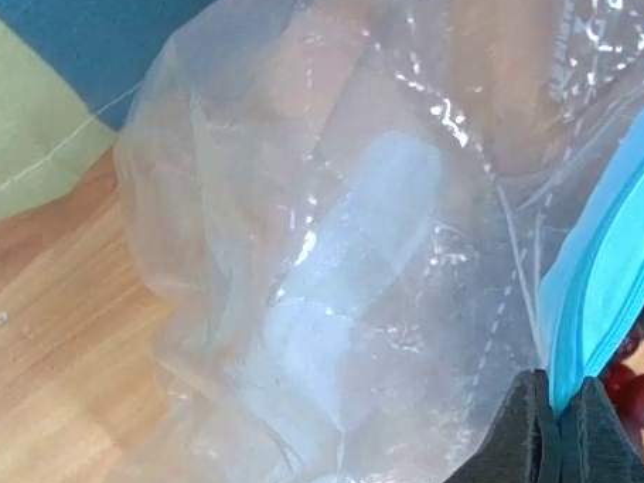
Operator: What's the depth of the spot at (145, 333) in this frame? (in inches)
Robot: 12.3 in
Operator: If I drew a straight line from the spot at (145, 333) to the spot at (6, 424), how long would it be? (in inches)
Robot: 1.8 in
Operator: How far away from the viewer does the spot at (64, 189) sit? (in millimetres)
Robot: 274 mm
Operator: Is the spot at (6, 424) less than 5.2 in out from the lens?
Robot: nope
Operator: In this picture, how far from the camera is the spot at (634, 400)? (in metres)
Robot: 0.365 m
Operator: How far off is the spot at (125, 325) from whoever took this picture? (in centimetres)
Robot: 31.1 cm
